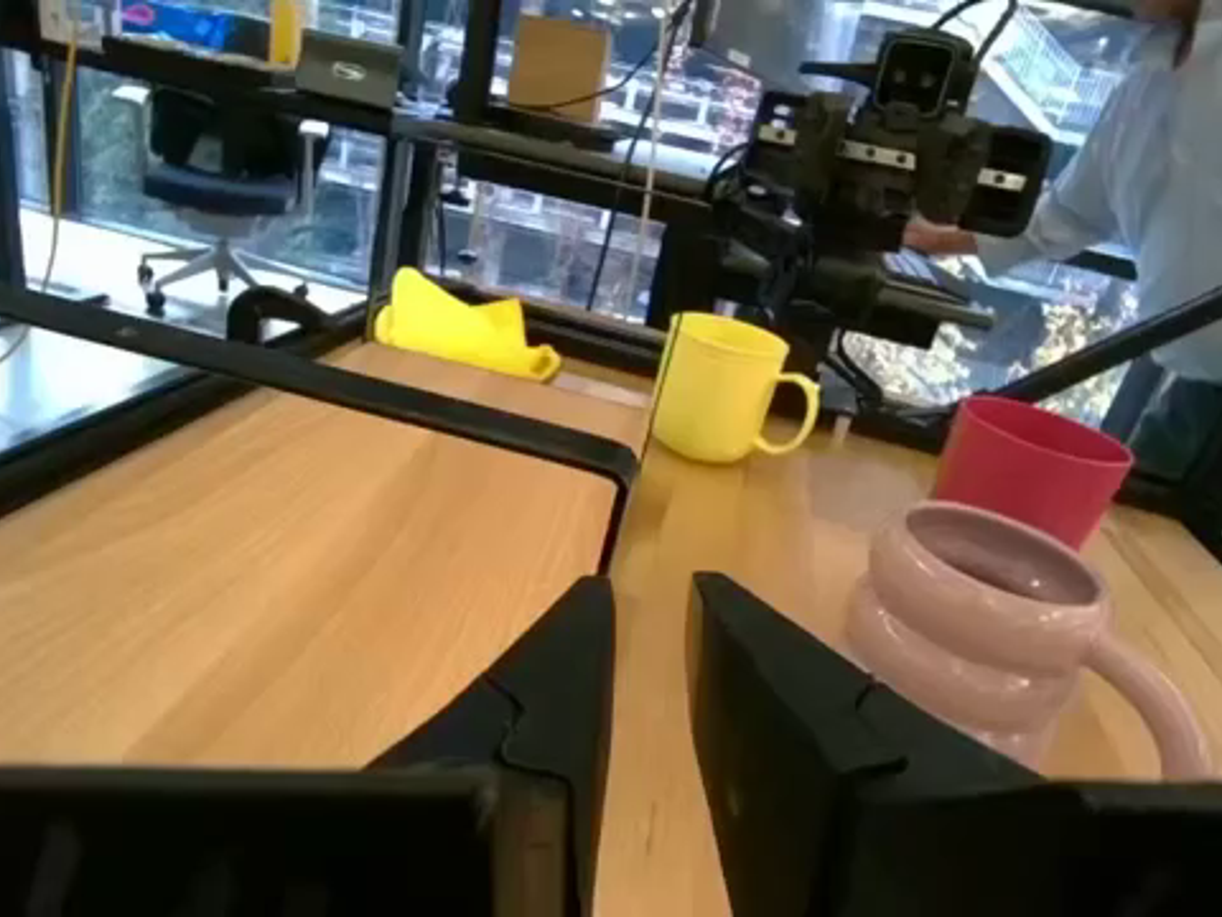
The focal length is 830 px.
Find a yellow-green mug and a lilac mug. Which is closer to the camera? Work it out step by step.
Yellow-green mug: pixel (726, 355), depth ≈ 56.4 cm
Lilac mug: pixel (981, 610), depth ≈ 27.5 cm
Comparison: 27.5 < 56.4
Answer: lilac mug
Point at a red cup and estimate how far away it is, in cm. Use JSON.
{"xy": [1032, 467], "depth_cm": 36.2}
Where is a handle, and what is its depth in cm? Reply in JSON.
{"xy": [1116, 663], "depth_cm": 26.7}
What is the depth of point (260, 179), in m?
3.12
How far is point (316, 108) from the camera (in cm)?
192.6
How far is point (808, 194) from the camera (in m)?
0.60
